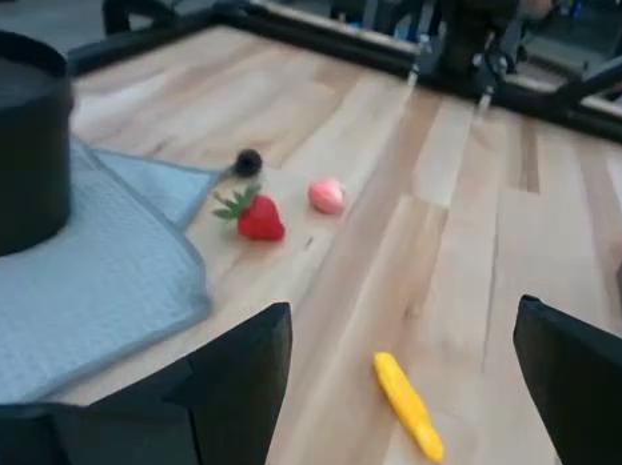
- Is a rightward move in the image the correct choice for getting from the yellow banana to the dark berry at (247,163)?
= no
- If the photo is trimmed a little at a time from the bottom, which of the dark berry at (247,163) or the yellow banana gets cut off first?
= the yellow banana
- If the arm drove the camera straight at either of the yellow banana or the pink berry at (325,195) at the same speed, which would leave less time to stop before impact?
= the yellow banana
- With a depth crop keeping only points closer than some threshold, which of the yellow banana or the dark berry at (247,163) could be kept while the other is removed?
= the yellow banana
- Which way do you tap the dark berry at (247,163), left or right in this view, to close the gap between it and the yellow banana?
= right
